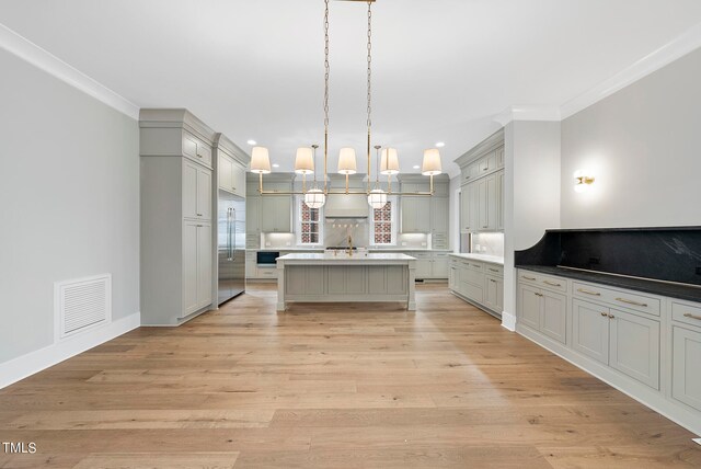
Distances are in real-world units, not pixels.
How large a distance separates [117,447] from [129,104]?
3.73 m

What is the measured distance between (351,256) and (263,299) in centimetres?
201

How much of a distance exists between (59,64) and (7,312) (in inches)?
89.0

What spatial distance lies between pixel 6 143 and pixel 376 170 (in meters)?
5.79

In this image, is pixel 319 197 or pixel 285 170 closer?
pixel 319 197

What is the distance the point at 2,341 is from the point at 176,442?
6.19 feet

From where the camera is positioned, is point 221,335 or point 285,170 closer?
point 221,335

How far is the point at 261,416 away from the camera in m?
2.07

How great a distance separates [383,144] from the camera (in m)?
5.23

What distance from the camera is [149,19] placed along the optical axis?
2.25 metres

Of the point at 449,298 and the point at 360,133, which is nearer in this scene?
the point at 360,133

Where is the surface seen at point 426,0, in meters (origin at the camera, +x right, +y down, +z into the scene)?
(0.52, -1.60, 2.07)

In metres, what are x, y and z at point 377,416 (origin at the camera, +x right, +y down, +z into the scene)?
(0.18, 1.25, 2.07)

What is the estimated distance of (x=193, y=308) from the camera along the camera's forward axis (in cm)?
430

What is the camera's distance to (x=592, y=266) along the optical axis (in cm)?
334

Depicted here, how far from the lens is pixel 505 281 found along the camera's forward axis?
160 inches

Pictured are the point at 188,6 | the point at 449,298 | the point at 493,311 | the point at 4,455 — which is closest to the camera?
the point at 4,455

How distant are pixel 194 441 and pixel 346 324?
99.2 inches

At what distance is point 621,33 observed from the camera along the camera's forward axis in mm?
2375

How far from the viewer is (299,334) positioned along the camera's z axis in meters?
3.76

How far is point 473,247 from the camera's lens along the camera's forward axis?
6258 millimetres

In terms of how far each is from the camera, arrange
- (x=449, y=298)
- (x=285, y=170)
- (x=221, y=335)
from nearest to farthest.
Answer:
(x=221, y=335), (x=449, y=298), (x=285, y=170)

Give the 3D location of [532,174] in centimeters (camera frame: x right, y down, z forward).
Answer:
(233, -76, 386)
